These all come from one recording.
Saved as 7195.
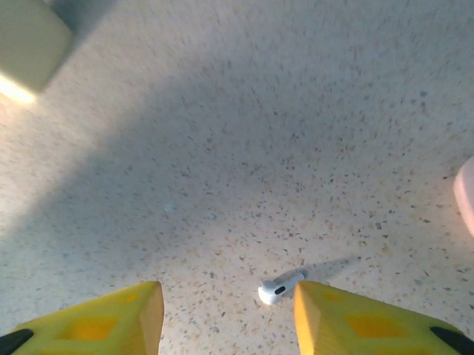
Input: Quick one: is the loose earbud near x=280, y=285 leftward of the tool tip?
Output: No.
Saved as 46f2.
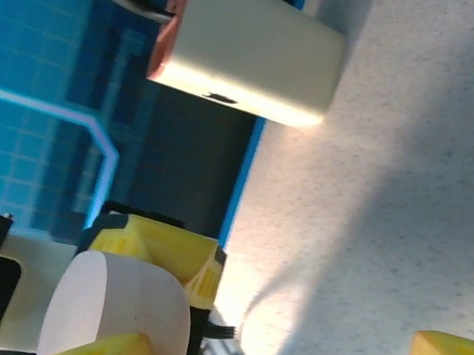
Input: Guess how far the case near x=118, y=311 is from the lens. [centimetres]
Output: 9.7 centimeters.
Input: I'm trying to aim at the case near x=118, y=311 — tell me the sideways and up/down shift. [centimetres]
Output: Left: 3.7 centimeters / up: 0.5 centimeters.
